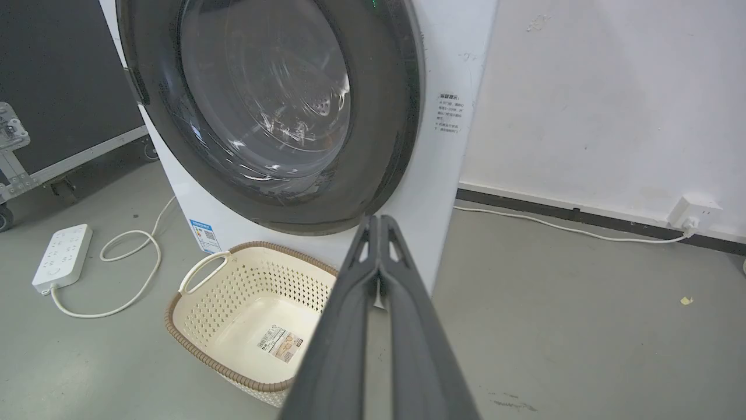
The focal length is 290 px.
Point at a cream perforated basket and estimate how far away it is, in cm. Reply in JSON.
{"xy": [242, 319], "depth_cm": 64.2}
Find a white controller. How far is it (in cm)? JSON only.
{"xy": [60, 266], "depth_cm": 72.8}
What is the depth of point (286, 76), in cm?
44.3
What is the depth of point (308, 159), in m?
0.509
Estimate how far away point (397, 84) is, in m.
0.320
